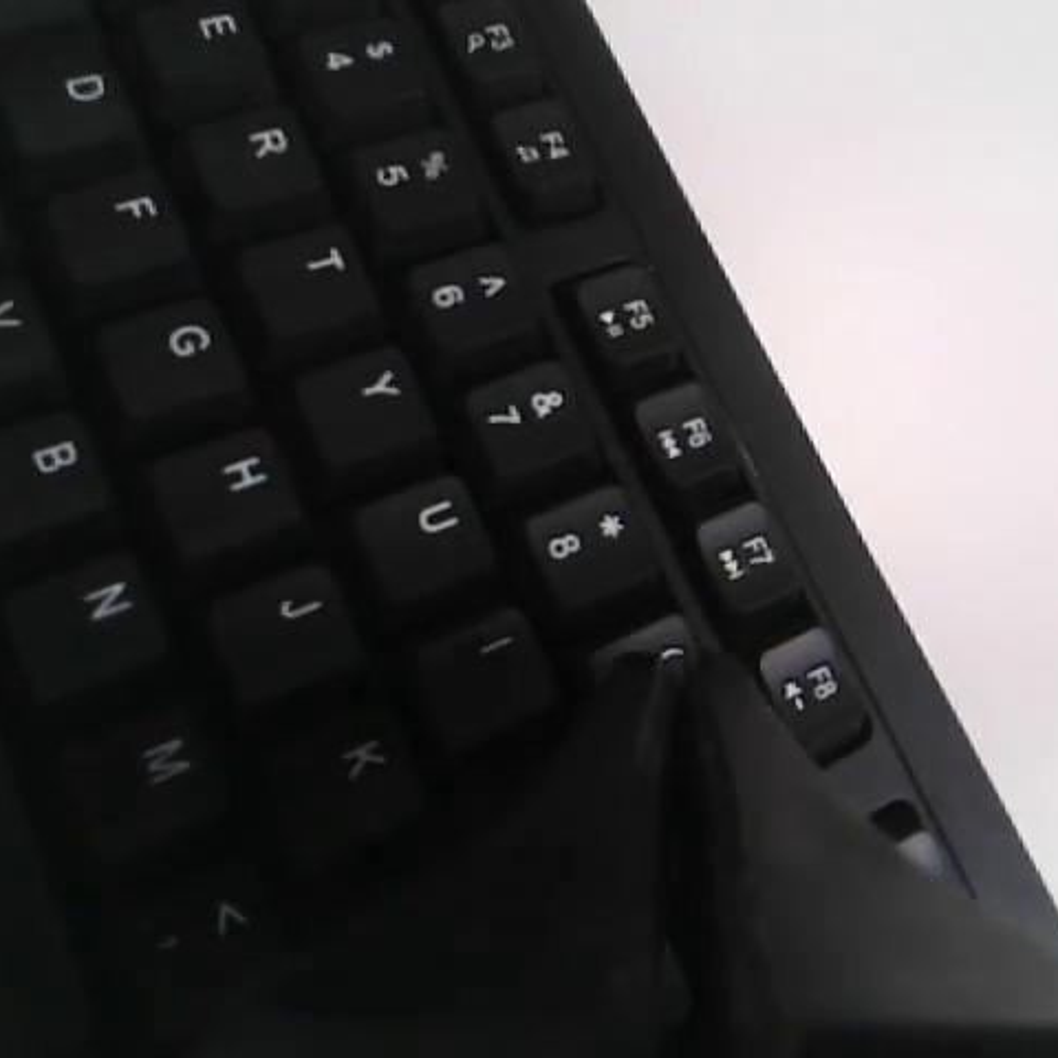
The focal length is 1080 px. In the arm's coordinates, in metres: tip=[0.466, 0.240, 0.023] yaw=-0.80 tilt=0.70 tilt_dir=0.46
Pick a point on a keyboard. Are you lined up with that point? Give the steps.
Keyboard: pixel (380, 419)
Where the gripper would land if lowered vertically: (639, 794)
Gap right in the picture ≈ -0.035 m
Gap up in the picture ≈ 0.047 m
Picture right, in the arm's axes = (cos(yaw), sin(yaw)) = (cos(-0.80), sin(-0.80)) = (0.697, -0.717)
Picture up, in the arm's axes = (-sin(yaw), cos(yaw)) = (0.717, 0.697)
Move = gap right × picture right + gap up × picture up = -0.035 × (0.697, -0.717) + 0.047 × (0.717, 0.697) = (0.009, 0.058) m
Goal = tip + move = (0.466, 0.240) + (0.009, 0.058) = (0.475, 0.298) m
Length of the move = √(0.009² + 0.058²) = 0.059 m
Lined up (within 0.02 m)? 0.059 ≥ 0.02, so no
